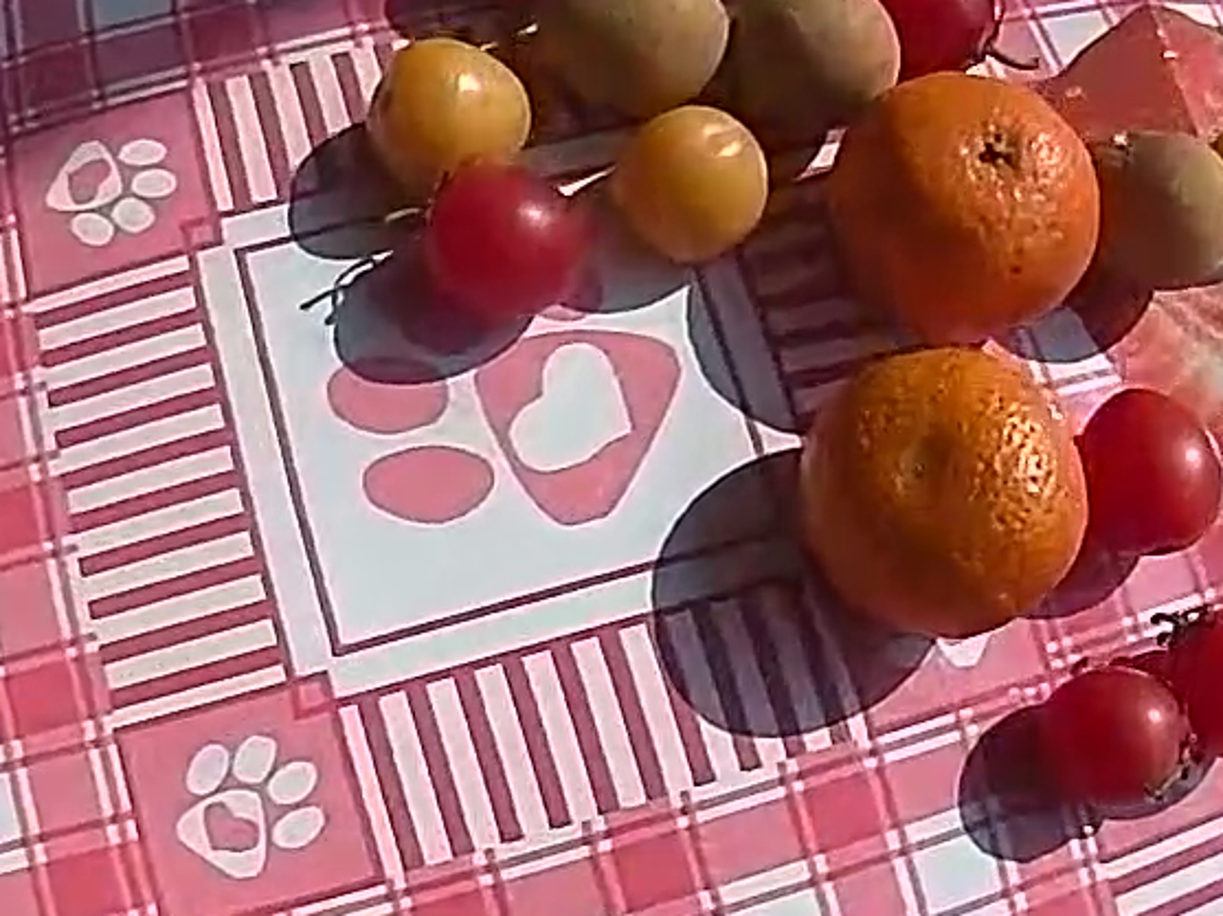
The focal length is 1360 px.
Prompt: Tell me the width of the mandarin @ x=934, y=482 in the real world.
(A) 2.7 inches (B) 1.4 inches
Response: B

Prompt: What's the depth to the mandarin @ x=934, y=482?
(A) 6.3 inches (B) 9.5 inches
Response: A

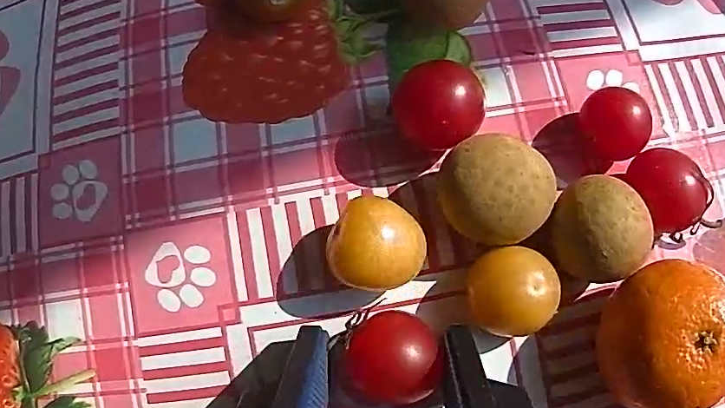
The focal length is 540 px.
Prompt: Tell me the width of the red cherry tomato @ x=440, y=102 in the real world.
Response: 0.9 inches.

Prompt: What's the depth to the strawberry-print cloth @ x=26, y=168?
(A) 8.4 inches (B) 5.4 inches
Response: B

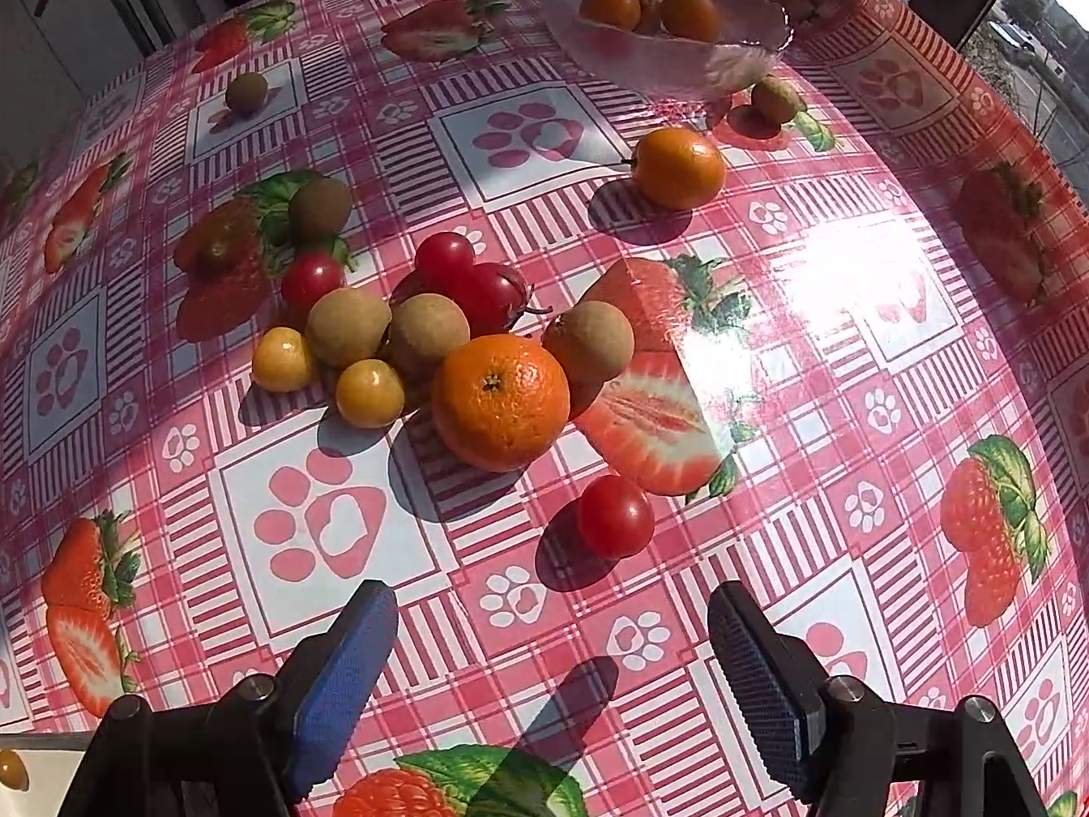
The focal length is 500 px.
Prompt: What's the depth to the mandarin @ x=500, y=395?
(A) 9.8 inches (B) 37.2 inches (C) 5.0 inches (D) 19.1 inches
Response: C

